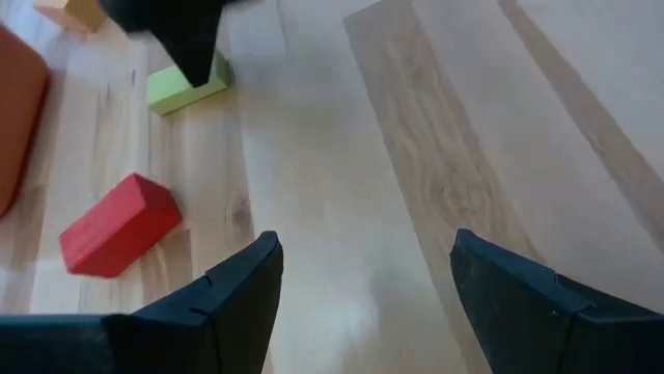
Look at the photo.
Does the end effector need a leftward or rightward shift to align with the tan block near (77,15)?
left

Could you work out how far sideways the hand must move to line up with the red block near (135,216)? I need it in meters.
left 0.126 m

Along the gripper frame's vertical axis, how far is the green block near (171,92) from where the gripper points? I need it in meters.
up 0.039 m

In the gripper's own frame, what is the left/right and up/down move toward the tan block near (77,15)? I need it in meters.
left 0.257 m / up 0.104 m

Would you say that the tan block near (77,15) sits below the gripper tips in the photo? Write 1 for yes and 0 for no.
0

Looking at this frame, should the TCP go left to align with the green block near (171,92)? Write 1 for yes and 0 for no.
1

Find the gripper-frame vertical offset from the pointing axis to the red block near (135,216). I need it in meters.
down 0.025 m

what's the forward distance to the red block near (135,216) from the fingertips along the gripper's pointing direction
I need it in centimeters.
7.9 cm

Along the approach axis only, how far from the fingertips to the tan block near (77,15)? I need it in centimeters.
25.8 cm

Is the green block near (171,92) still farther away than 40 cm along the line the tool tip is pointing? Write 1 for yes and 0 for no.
0

